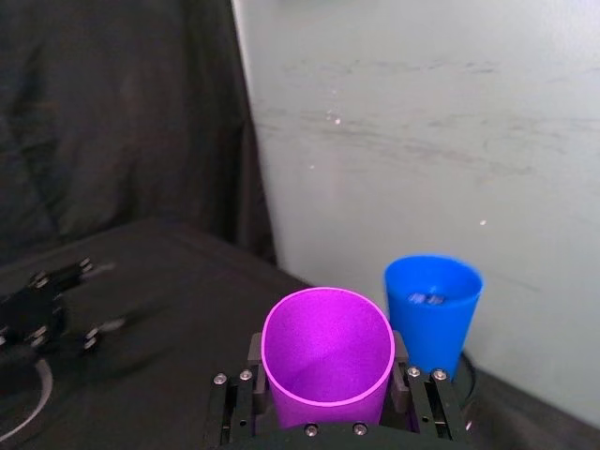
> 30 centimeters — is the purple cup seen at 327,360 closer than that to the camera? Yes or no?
yes
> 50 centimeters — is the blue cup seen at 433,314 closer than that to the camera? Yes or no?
yes
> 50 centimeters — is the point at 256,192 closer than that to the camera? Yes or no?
no
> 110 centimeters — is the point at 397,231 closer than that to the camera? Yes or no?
yes
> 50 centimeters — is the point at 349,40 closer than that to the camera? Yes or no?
no
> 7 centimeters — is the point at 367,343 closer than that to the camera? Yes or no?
no
